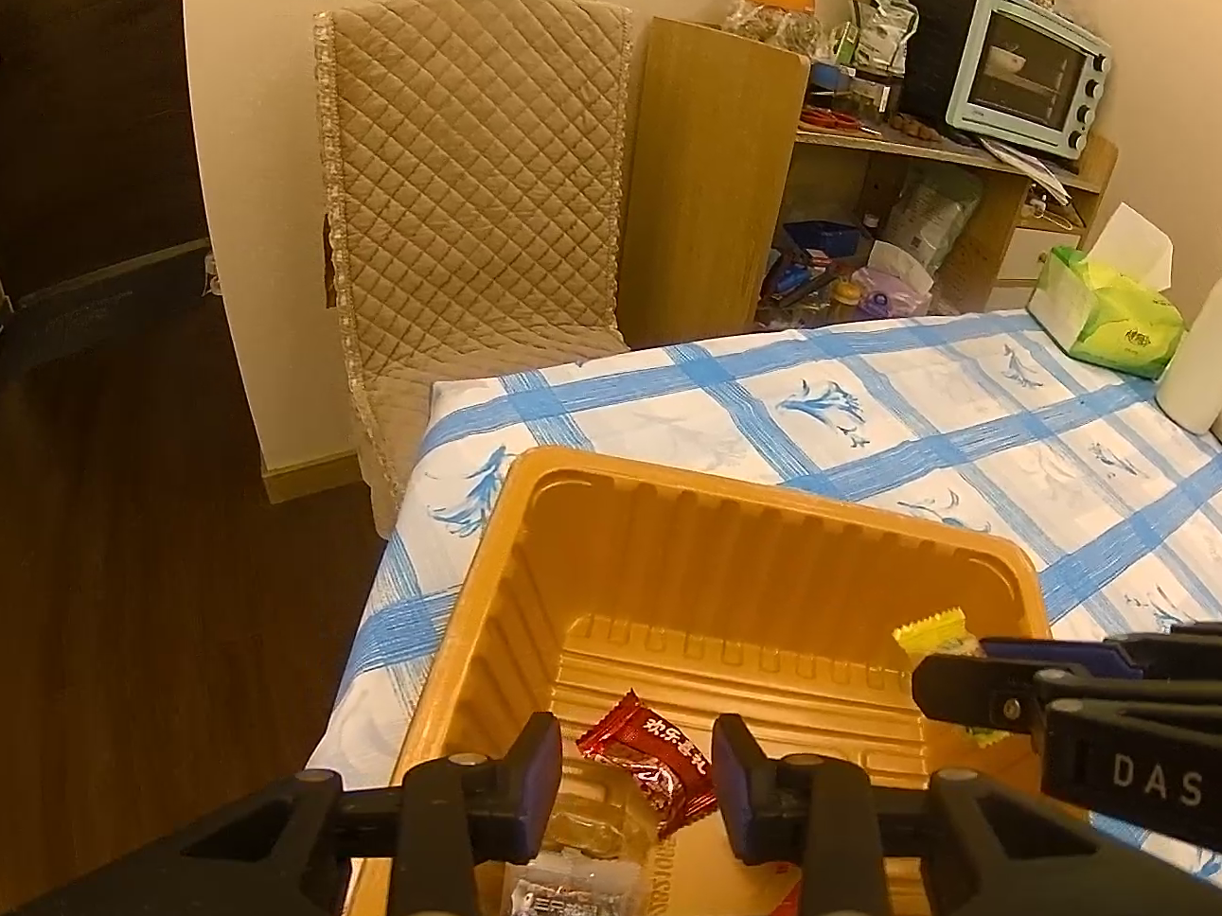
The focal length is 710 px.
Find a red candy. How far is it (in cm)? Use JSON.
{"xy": [652, 763], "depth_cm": 24.0}
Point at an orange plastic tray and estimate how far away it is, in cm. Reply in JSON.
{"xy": [752, 524], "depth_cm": 26.7}
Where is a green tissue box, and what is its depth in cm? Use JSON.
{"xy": [1108, 312], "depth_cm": 51.5}
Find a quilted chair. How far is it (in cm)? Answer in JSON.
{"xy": [478, 194], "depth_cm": 85.5}
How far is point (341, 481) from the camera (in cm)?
135.8
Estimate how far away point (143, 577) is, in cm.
115.7
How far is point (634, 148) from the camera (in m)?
1.108
